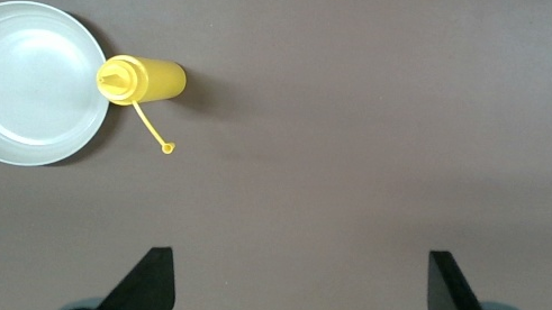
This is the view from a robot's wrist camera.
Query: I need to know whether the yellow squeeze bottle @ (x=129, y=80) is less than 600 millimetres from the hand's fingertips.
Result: yes
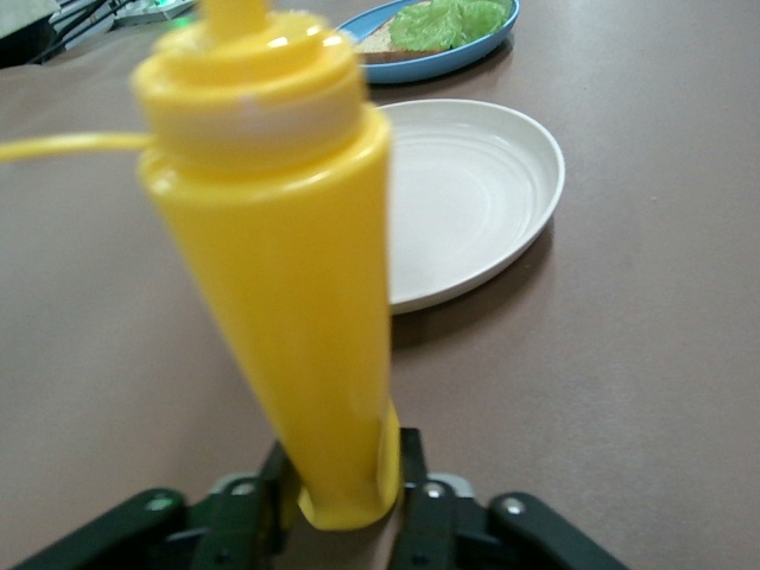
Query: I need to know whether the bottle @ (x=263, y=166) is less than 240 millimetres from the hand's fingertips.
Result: yes
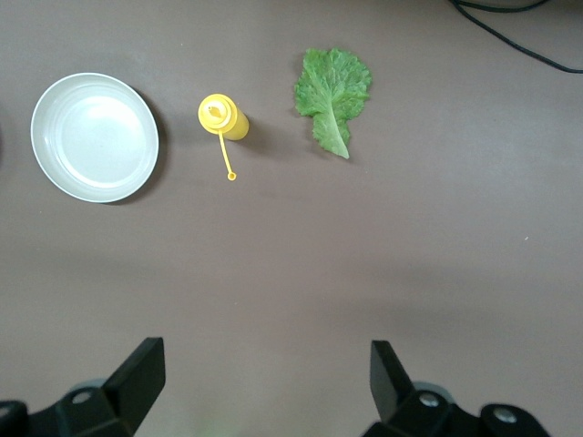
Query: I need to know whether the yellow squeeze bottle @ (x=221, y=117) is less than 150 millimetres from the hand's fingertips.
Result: no
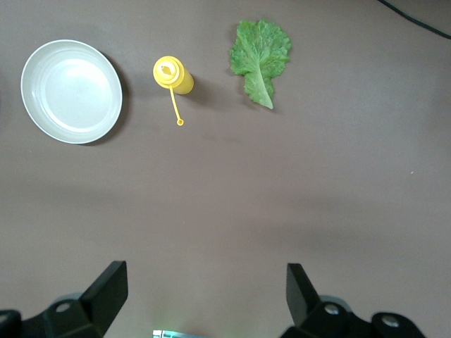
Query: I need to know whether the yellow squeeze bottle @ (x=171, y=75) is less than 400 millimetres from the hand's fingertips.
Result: yes
